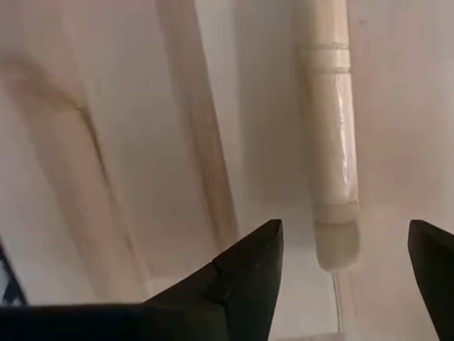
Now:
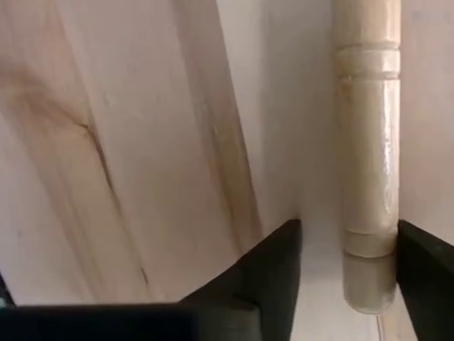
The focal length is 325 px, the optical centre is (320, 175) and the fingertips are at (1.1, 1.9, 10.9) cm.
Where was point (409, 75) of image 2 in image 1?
[359, 73]
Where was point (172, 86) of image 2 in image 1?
[158, 80]
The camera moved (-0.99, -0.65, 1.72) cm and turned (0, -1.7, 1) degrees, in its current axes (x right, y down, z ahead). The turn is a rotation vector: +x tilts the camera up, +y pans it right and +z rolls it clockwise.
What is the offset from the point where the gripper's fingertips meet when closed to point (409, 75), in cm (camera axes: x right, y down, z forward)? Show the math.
In image 1: (359, 73)
Lens distortion: small
Corrected for the turn = (359, 73) rotated by (0, 1.7, -1) degrees = (367, 72)
Parallax in x = 367 - 409 = -42 px
Pixels from centre = 367 - 320 = 47 px
Depth = (focal length * move right - pixels from centre * move ahead) / parallax = (325 * (-0.99) - 47 * 1.72) / (-42) = (-321.75 - 80.84) / (-42) = -402.59 / (-42) = 9.6 cm
Right of the camera = (x - centre x) * depth / focal length = (409 - 320) * 9.6 / 325 = 2.6 cm
Down from the camera = (y - centre y) * depth / focal length = (75 - 175) * 9.6 / 325 = -3.0 cm
Offset = (right, down, depth) - fingertips = (2.6, -3.0, 9.6) - (1.1, 1.9, 10.9) = (1.5, -4.9, -1.3) cm
Is that point where the fingertips would close? no
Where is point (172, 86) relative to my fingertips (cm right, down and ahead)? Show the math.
In image 1: (158, 80)
Lens distortion: small
Corrected for the turn = (158, 80) rotated by (0, 1.7, -1) degrees = (168, 84)
Parallax in x = 168 - 172 = -4 px, too small to triangulate
Depth ≈ 9.2 cm
Right of the camera = (x - centre x) * depth / focal length = (172 - 320) * 9.2 / 325 = -4.2 cm
Down from the camera = (y - centre y) * depth / focal length = (86 - 175) * 9.2 / 325 = -2.5 cm
Offset = (right, down, depth) - fingertips = (-4.2, -2.5, 9.2) - (1.1, 1.9, 10.9) = (-5.3, -4.4, -1.7) cm
Is that point where the fingertips would close? no
